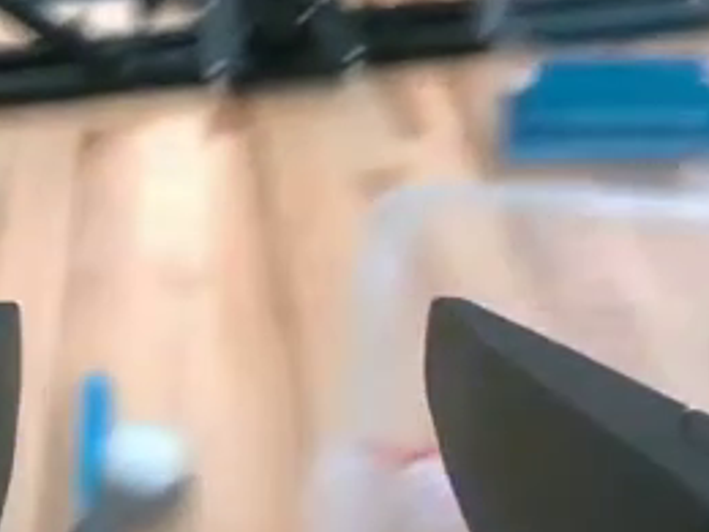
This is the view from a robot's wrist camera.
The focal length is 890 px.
range offset point column 511, row 296 behind point column 214, row 511 (mm):
113
range offset point column 39, row 358 behind point column 565, row 391 (mm):
400
point column 80, row 440 depth (from camera) (mm):
445
point column 394, row 416 distance from viewpoint (mm):
470
point column 121, row 186 z distance from camera (mm):
603
